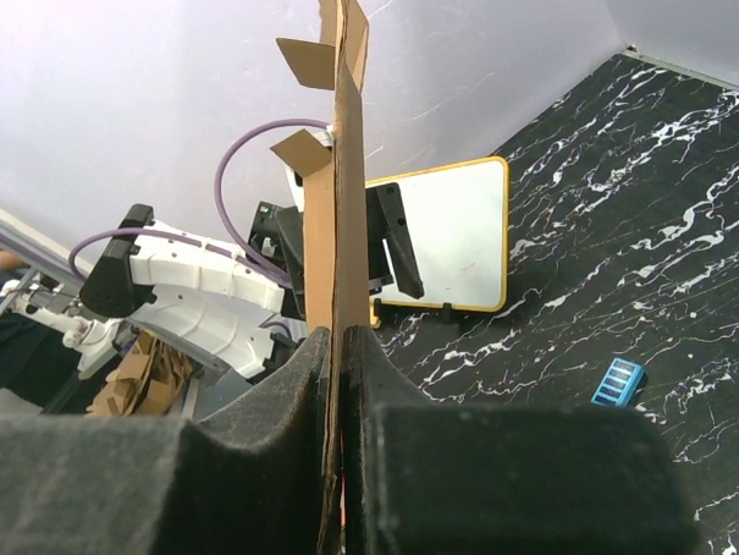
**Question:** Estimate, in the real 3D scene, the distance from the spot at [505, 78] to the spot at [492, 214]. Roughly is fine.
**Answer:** It comes to 0.36 metres.

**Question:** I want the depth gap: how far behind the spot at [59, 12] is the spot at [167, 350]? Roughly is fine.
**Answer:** It's 0.37 metres farther away.

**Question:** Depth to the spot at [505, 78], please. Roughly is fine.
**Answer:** It's 0.87 metres away.

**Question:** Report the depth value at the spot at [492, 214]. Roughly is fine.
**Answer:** It's roughly 0.66 metres from the lens.

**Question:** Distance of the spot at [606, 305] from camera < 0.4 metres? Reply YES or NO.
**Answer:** NO

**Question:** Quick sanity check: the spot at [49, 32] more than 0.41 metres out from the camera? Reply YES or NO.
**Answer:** YES

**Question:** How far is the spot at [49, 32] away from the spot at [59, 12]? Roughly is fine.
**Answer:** My estimate is 0.03 metres.

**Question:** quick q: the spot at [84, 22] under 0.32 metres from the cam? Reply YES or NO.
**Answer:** NO

